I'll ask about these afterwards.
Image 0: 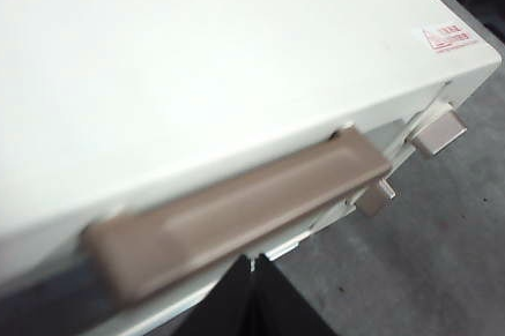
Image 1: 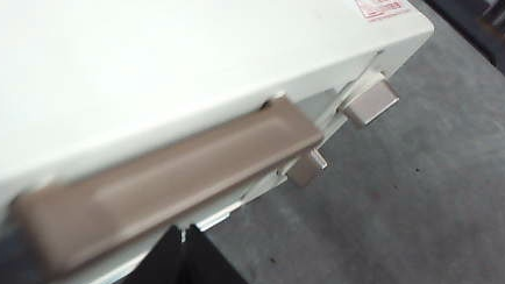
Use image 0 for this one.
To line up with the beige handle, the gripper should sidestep left.
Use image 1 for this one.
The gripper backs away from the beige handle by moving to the right.
